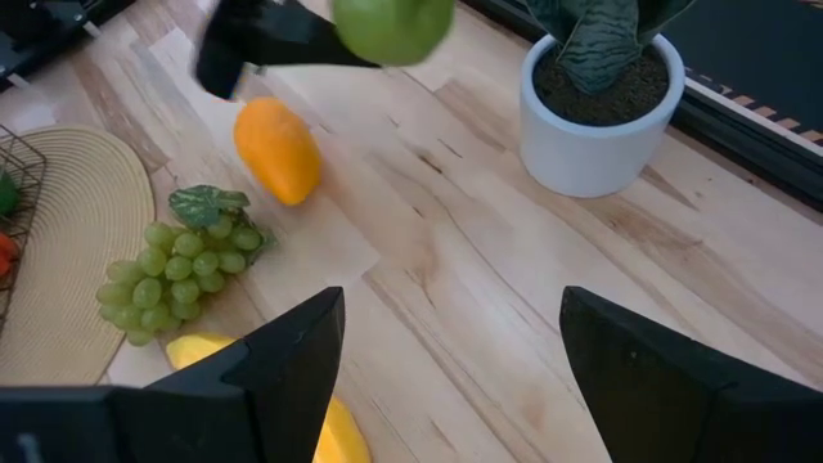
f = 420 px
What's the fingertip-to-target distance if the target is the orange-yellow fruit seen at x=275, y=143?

The fingertips are 25.3 cm from the orange-yellow fruit seen at x=275, y=143.

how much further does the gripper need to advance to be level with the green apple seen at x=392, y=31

Approx. 12.1 cm.

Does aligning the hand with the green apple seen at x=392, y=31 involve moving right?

no

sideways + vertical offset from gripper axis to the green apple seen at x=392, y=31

Aligning the claw with the green apple seen at x=392, y=31 in the tool frame takes 2.2 cm left and 7.6 cm up.

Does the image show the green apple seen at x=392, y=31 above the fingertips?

Yes.

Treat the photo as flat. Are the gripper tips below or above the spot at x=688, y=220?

The gripper tips appear below the spot at x=688, y=220 in the photo.

